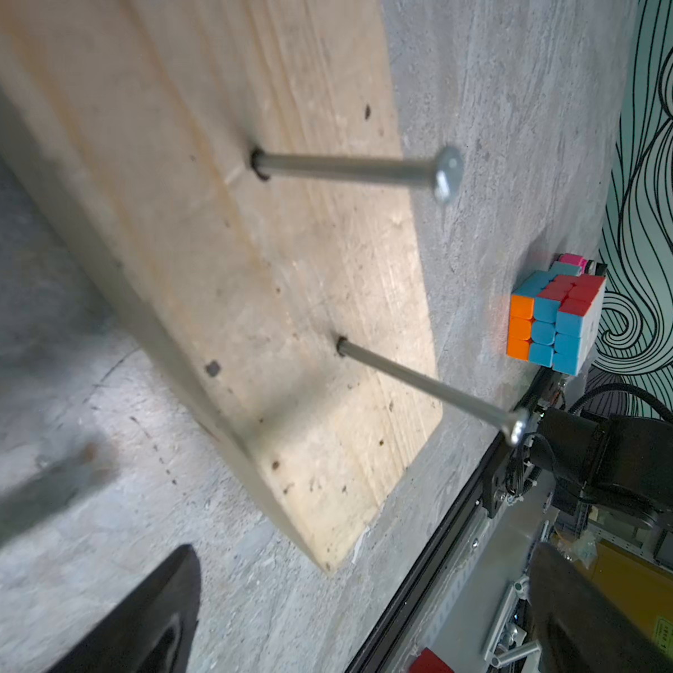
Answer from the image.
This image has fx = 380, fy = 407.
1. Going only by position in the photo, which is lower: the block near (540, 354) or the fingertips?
The fingertips
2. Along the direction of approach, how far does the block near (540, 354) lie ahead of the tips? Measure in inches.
8.0 in
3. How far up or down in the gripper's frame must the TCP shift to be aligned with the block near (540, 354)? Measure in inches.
2.2 in down
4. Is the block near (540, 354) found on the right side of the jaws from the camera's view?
Yes
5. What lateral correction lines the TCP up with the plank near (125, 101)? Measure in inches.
1.4 in left
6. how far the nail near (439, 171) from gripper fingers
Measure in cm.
8.6 cm
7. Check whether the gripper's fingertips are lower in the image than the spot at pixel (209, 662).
No
